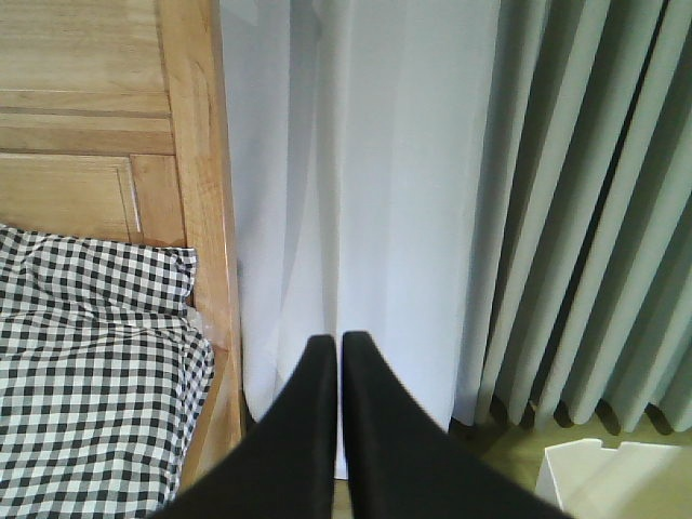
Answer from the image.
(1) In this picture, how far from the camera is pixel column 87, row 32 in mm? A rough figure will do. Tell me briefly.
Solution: Looks like 678 mm.
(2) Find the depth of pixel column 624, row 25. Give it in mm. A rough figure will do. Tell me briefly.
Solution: Close to 855 mm.
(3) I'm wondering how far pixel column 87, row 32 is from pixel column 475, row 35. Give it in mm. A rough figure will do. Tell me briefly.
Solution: It's about 520 mm.
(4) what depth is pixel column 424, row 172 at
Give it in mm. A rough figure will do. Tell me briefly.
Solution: Depth: 862 mm.
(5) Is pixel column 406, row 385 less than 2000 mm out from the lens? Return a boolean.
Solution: true
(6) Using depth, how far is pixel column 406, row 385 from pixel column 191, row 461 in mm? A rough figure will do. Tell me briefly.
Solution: Looks like 447 mm.
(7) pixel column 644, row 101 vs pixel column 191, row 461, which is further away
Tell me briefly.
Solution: Pixel column 644, row 101 is deeper.
